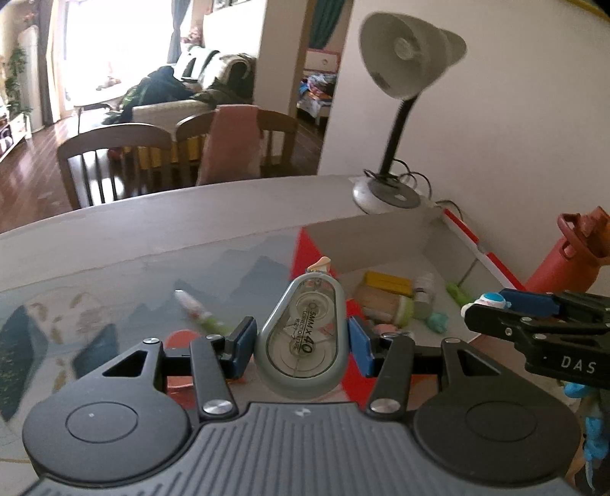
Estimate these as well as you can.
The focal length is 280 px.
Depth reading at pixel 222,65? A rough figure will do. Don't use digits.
One hundred fifty-eight centimetres.
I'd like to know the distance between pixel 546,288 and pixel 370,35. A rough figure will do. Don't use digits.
Forty-seven centimetres.
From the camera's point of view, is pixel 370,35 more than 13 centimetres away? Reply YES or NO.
YES.
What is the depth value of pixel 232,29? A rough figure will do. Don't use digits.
One hundred ninety centimetres.
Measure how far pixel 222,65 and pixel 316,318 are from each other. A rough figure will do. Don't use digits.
Two hundred three centimetres.
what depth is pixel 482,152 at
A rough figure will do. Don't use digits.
Fifty-five centimetres.
